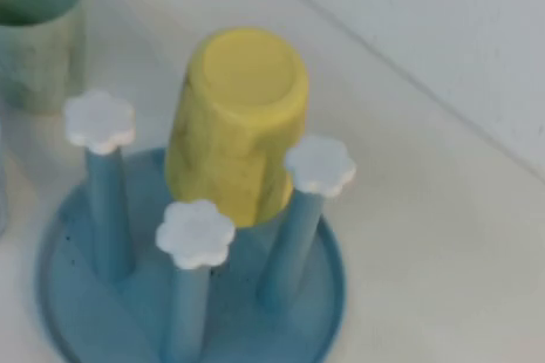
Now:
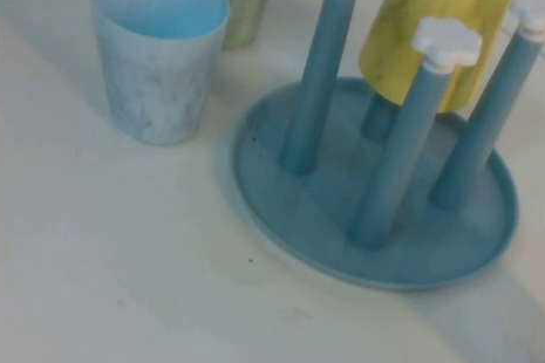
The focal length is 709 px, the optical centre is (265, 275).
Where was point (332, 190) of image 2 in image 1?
[149, 297]
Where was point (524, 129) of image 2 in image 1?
[372, 187]
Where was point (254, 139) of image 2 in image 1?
[68, 240]
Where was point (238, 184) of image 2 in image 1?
[43, 304]
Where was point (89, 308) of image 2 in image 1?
out of view
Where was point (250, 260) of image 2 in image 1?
out of view
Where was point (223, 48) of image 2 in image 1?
[42, 114]
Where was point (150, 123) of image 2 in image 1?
out of view
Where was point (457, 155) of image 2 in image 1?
[271, 266]
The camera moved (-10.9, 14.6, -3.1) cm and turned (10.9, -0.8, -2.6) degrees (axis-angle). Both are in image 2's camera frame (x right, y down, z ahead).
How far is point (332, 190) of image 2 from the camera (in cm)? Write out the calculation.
Match in image 1: (149, 297)
Lens distortion: small
Without the rotation = (149, 297) rotated by (-10.9, 0.8, 2.6) degrees = (153, 429)
Parallax in y = 429 - 190 = 239 px
Pixels from centre = 429 - 275 = 154 px
Depth = (focal length * move down - pixels from centre * move ahead) / parallax = (709 * 14.6 - 154 * (-3.1)) / 239 = (10351.4 - (-477.4)) / 239 = 10828.8 / 239 = 45.3 cm
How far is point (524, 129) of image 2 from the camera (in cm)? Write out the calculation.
Match in image 1: (372, 187)
Lens distortion: small
Without the rotation = (372, 187) rotated by (-10.9, 0.8, 2.6) degrees = (382, 327)
Parallax in y = 327 - 129 = 198 px
Pixels from centre = 327 - 275 = 52 px
Depth = (focal length * move down - pixels from centre * move ahead) / parallax = (709 * 14.6 - 52 * (-3.1)) / 198 = (10351.4 - (-161.2)) / 198 = 10512.6 / 198 = 53.1 cm
